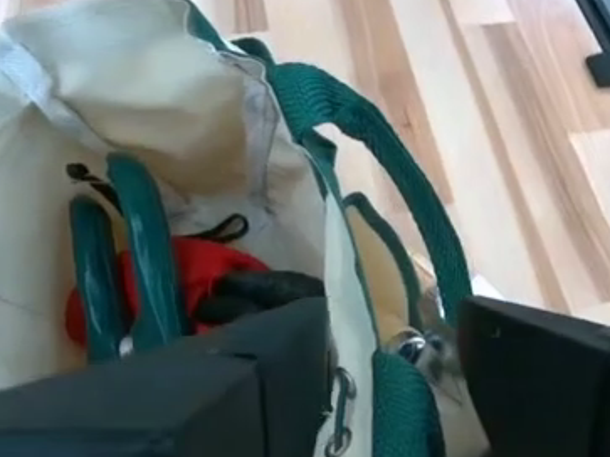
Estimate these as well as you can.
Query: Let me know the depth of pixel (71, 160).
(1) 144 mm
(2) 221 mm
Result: 2
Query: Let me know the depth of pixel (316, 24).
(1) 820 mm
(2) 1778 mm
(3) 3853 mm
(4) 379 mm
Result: 4
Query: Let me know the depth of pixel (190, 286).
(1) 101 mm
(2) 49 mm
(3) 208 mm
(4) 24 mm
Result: 3
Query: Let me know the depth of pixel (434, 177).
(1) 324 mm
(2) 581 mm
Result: 1
